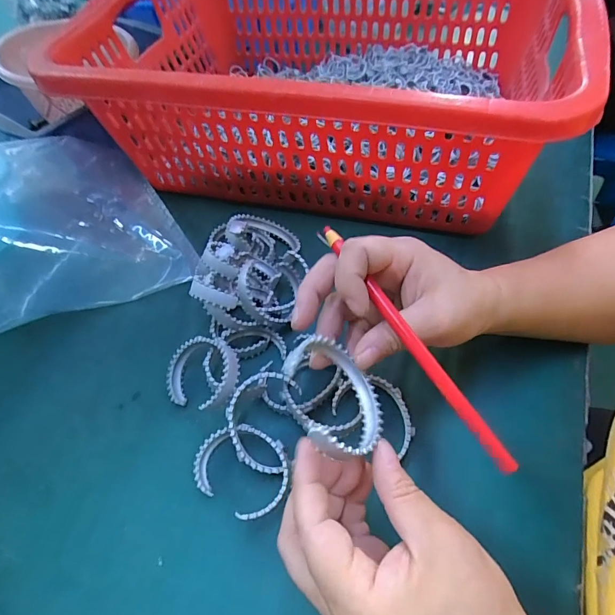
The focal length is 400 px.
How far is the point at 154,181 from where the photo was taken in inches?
18.13

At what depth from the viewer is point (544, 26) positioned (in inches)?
13.99

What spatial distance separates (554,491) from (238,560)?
207mm

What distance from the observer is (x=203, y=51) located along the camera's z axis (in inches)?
21.51

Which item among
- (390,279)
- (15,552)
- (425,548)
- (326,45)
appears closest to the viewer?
(425,548)

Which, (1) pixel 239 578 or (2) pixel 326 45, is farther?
(2) pixel 326 45

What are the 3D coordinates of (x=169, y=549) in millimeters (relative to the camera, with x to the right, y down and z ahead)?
(-86, 154, 267)

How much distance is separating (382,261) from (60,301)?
303 mm

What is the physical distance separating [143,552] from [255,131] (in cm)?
32.1

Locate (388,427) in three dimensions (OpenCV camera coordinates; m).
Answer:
(0.062, 0.090, 0.296)

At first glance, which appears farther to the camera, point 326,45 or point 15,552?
point 326,45

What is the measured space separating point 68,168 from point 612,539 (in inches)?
21.08

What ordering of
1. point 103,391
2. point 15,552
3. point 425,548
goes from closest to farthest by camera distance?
1. point 425,548
2. point 15,552
3. point 103,391

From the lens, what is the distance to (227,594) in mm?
247

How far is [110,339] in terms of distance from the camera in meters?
0.36

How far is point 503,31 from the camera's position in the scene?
41.4 centimetres

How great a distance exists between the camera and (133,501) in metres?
0.29

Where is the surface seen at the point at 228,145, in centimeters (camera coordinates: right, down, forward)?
(-6.9, -14.8, 36.7)

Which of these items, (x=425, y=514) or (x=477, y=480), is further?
(x=477, y=480)

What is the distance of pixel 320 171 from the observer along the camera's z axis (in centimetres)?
36.1

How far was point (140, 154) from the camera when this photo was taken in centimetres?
42.2

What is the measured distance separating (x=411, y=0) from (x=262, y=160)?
268 mm

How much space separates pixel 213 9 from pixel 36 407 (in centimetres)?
51.8
